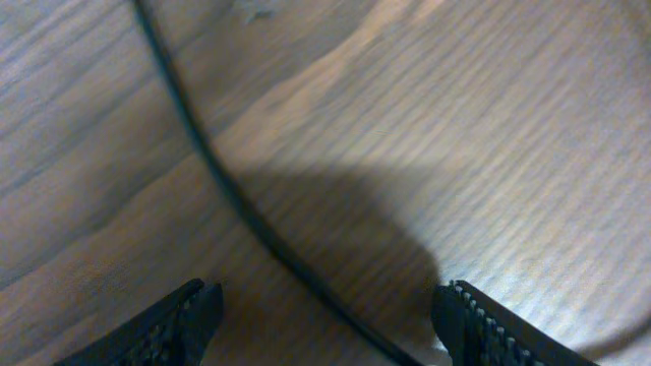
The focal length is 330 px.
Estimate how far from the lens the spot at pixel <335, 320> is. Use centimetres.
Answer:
9.9 cm
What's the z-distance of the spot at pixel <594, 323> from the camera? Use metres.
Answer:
0.103 m
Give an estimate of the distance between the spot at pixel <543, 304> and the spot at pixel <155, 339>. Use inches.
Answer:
4.3 in
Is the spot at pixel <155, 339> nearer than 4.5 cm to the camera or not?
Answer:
No
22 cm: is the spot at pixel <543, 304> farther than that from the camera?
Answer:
No
